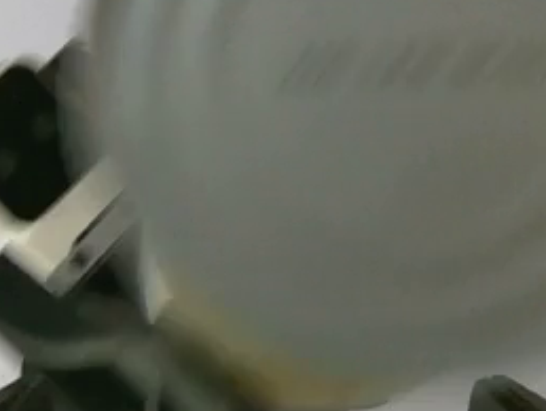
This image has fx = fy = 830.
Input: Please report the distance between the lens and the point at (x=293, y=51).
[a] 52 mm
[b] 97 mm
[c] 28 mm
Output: [b]
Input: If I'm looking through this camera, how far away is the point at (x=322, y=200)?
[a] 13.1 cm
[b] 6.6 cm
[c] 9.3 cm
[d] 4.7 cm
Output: [c]
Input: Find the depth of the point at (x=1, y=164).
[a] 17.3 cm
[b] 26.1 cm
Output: [b]
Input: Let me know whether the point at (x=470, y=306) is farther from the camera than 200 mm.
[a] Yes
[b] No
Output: [b]
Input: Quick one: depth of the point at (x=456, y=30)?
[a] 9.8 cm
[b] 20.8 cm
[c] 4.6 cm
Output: [a]
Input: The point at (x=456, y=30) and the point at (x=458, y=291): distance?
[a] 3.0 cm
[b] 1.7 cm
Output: [a]
